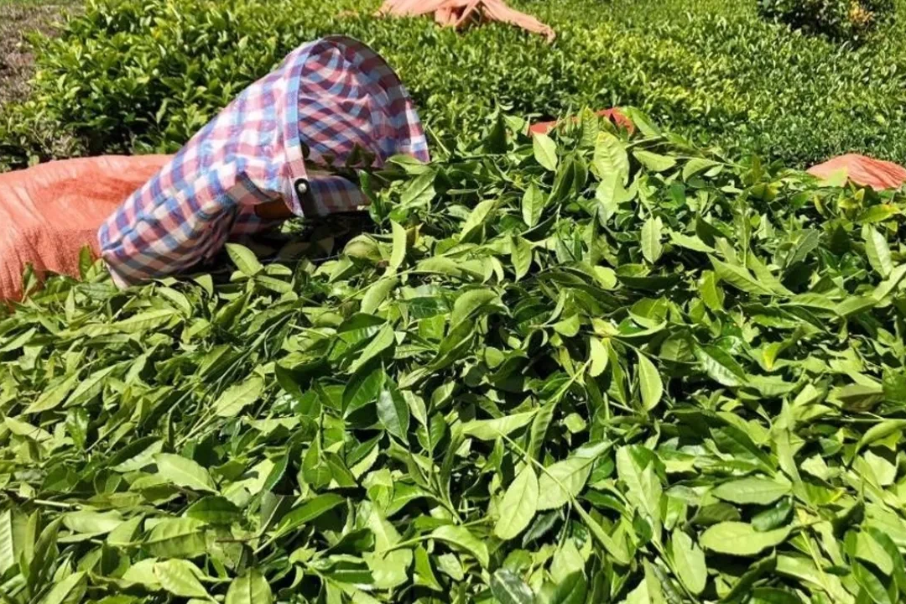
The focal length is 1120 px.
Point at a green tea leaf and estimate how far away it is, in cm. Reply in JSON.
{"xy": [741, 538], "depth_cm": 95.1}
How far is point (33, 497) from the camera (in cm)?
110.9
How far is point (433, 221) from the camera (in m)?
1.39
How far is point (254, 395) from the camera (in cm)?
115.5
